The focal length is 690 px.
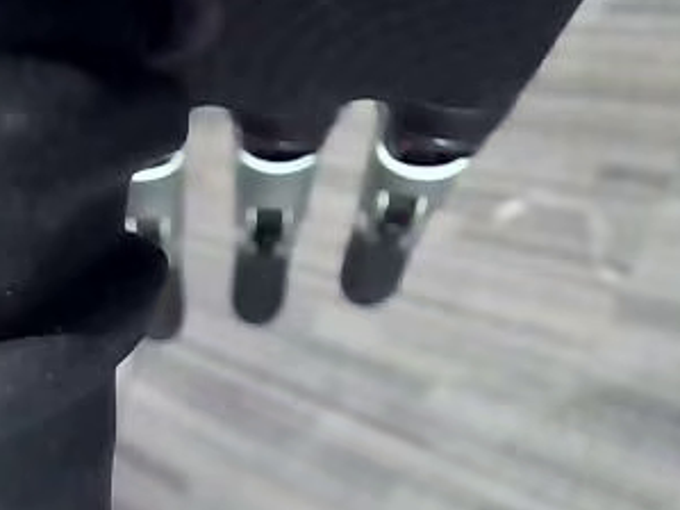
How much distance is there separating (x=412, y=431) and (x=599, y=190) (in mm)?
275

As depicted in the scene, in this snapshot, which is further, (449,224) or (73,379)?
(449,224)

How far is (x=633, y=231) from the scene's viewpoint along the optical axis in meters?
0.667

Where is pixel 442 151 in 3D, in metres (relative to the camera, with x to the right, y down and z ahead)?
(0.016, -0.016, 0.122)

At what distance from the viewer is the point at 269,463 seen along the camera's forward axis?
78.5cm

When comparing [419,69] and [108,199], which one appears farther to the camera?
[419,69]

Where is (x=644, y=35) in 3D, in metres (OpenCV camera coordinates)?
(0.255, -0.181, 0.705)

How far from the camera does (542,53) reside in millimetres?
93

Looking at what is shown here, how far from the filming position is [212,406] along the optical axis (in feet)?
2.792

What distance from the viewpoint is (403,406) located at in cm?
72.1

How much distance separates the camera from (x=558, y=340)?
670 mm

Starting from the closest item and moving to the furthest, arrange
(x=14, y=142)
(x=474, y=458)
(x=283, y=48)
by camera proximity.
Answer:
1. (x=14, y=142)
2. (x=283, y=48)
3. (x=474, y=458)

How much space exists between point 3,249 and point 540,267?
683 millimetres

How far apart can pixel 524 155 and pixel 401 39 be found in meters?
0.683

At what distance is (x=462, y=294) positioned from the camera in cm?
72.6

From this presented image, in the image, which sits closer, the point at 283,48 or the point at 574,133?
the point at 283,48

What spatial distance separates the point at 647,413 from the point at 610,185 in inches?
7.96

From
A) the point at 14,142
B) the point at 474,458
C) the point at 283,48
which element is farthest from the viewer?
the point at 474,458

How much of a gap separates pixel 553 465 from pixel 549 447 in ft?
0.054

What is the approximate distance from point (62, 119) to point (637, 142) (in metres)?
0.697

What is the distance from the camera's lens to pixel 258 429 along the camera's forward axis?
31.70 inches

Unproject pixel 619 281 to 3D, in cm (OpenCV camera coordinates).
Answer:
(23.7, 2.8, 66.1)

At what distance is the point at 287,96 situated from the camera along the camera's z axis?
0.262ft
